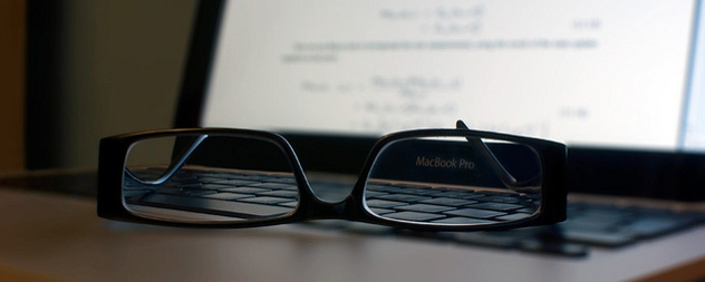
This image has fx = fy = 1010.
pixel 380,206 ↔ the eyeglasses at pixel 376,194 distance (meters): 0.004
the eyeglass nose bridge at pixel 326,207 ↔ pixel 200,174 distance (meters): 0.040
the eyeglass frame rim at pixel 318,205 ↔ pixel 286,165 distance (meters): 0.017
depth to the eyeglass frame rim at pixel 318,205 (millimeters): 298
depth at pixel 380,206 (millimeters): 299
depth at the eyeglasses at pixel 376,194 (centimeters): 30.0
